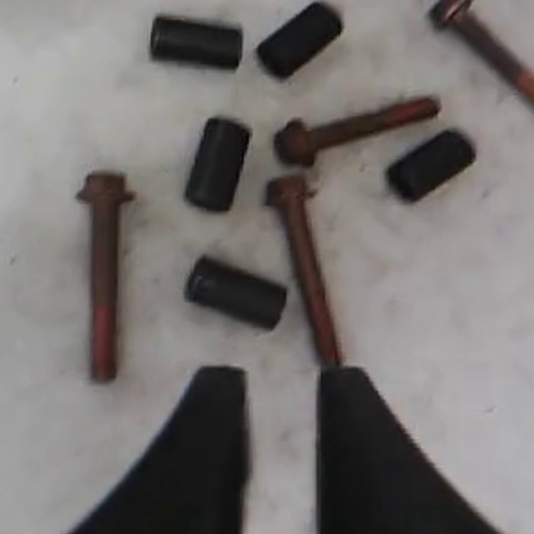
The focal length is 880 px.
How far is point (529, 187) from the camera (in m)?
0.376
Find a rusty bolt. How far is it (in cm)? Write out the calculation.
Pixel: (106, 192)
Edges: (105, 172), (105, 382)
Size in the image = 382 - 172 = 210 px
Actual size ≈ 7.2 cm
Depth = focal length · actual size / size in the image = 880 · 7.2 / 210 = 30.2 cm
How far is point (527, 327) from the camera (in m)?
0.357
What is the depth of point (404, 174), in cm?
34.3
